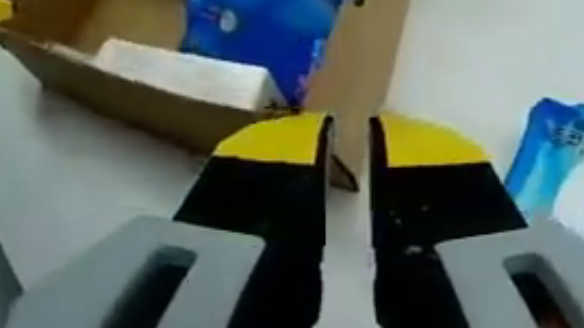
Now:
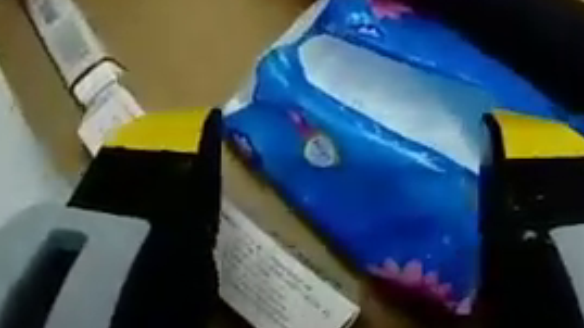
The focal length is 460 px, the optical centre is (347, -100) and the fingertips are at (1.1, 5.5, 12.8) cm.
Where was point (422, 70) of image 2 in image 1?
out of view
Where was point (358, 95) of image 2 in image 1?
out of view
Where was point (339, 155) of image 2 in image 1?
[237, 16]
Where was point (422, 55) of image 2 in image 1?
out of view
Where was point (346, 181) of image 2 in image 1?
[248, 28]
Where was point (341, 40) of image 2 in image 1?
out of view
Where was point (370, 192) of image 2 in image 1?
[262, 26]
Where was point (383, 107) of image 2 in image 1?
out of view
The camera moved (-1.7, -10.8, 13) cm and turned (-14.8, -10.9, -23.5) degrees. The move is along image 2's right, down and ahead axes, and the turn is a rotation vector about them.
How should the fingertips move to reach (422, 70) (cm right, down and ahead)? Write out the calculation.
In image 1: out of view, so can't triangulate
Depth by eye ~ 15.3 cm
Right of the camera ~ 2.6 cm
Down from the camera ~ 6.0 cm
Offset = (right, down, depth) - fingertips = (2.6, 6.0, 15.3) - (1.1, 5.5, 12.8) = (1.5, 0.5, 2.5) cm
Would the fingertips close on that exact spot? no
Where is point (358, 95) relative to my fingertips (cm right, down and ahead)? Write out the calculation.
In image 1: out of view, so can't triangulate
Depth by eye ~ 14.8 cm
Right of the camera ~ 0.4 cm
Down from the camera ~ 6.7 cm
Offset = (right, down, depth) - fingertips = (0.4, 6.7, 14.8) - (1.1, 5.5, 12.8) = (-0.7, 1.2, 2.0) cm
Would the fingertips close on that exact spot? no
